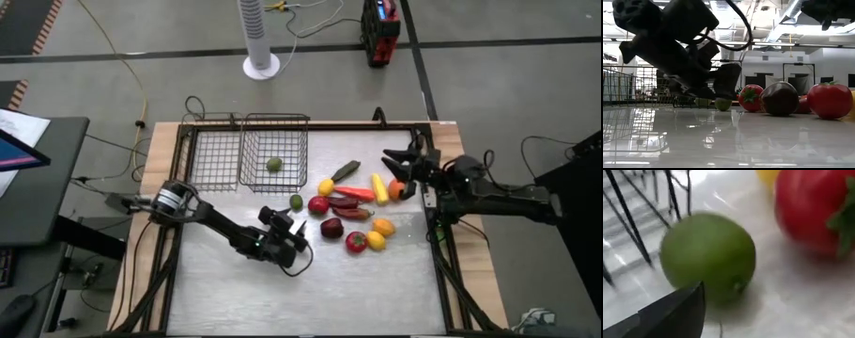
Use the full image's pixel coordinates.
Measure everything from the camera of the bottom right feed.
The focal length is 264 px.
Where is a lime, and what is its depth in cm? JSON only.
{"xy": [707, 255], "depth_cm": 12.2}
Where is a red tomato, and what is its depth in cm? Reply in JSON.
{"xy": [836, 191], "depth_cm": 13.1}
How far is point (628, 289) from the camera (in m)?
0.16
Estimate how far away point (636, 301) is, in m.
0.15
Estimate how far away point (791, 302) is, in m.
0.15
